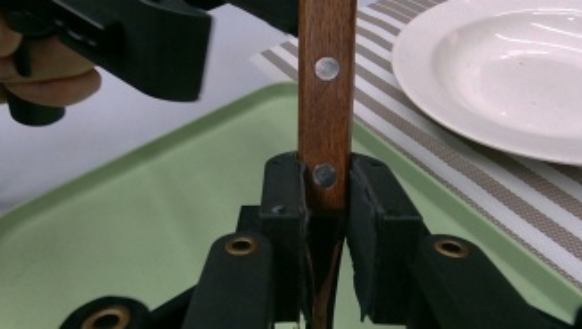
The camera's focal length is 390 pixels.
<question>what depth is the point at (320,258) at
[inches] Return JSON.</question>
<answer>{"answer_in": 3.5}</answer>
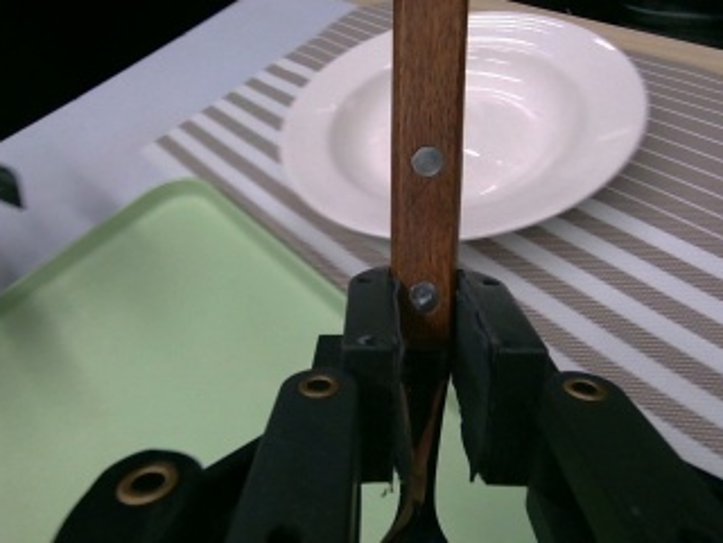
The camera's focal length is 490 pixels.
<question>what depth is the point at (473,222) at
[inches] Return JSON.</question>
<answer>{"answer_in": 9.3}</answer>
